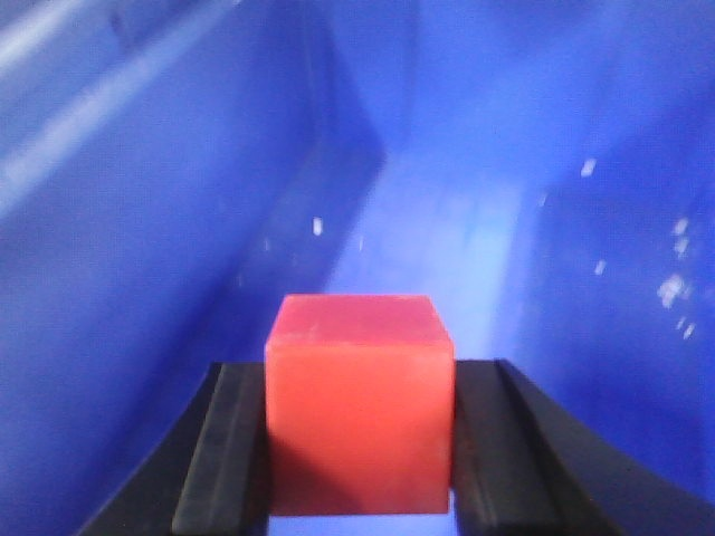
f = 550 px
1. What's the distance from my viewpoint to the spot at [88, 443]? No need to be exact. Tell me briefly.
From the viewpoint of this photo, the spot at [88, 443] is 29 centimeters away.
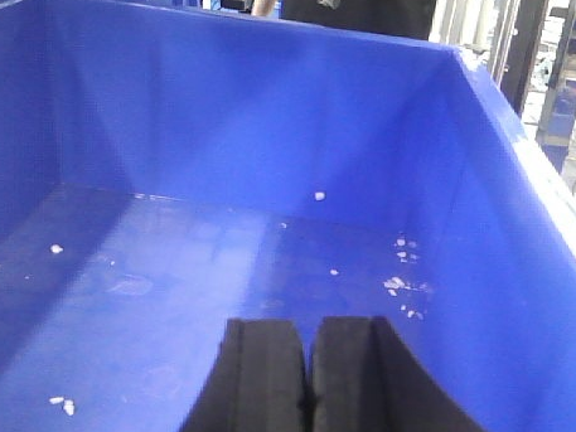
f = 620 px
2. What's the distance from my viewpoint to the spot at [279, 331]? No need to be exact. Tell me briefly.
From the viewpoint of this photo, the spot at [279, 331] is 10 centimeters away.
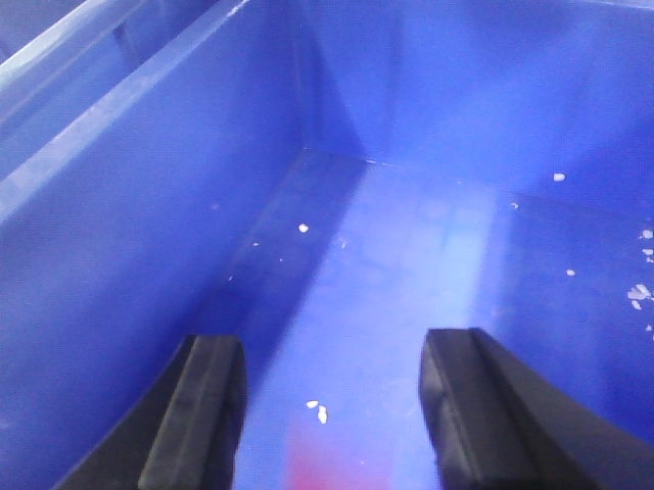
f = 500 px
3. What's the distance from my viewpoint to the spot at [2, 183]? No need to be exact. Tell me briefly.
From the viewpoint of this photo, the spot at [2, 183] is 21 centimeters away.
